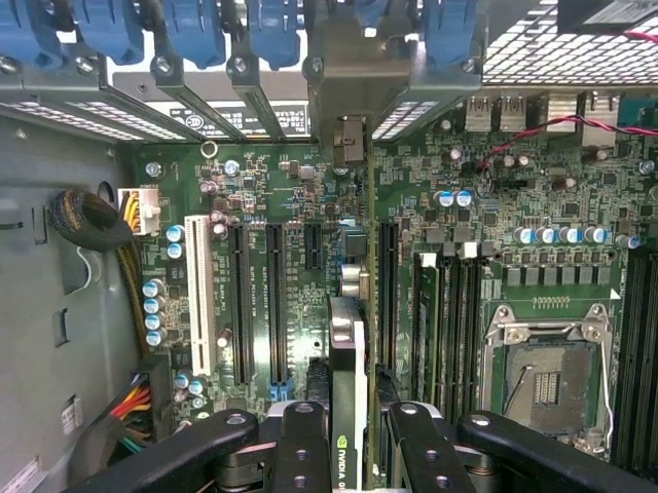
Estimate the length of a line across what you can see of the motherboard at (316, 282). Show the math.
Real span ≈ 27.3 cm
Opposite edges: (144, 275), (623, 296)
Span in pixels = √((623 − 144)² + (296 − 275)²) = 479 px
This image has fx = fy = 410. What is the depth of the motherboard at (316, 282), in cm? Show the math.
Distance from the camera = focal length × real span / span in pixels = 410 × 27.3 / 479 = 23.4 cm
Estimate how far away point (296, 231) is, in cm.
22.3
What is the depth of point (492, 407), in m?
0.237
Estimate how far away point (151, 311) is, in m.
0.217
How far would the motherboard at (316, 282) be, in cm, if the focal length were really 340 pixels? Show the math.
Distance from the camera = focal length × real span / span in pixels = 340 × 27.3 / 479 = 19.4 cm
